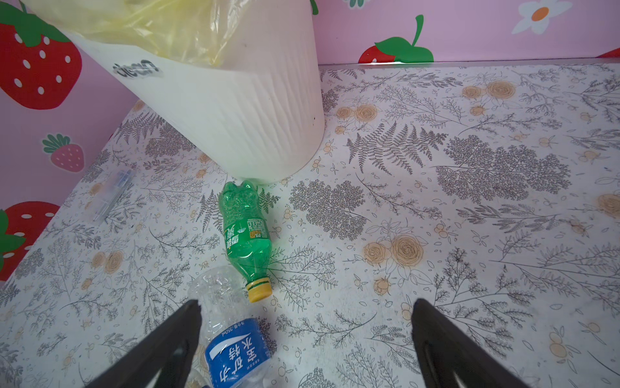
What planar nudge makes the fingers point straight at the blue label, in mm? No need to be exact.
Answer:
70 millimetres left and 158 millimetres down in the gripper frame.
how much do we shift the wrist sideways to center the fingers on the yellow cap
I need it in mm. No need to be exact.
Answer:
Something like 56 millimetres left.
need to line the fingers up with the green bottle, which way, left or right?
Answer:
That's left.
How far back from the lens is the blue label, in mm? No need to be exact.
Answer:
That's 229 millimetres.
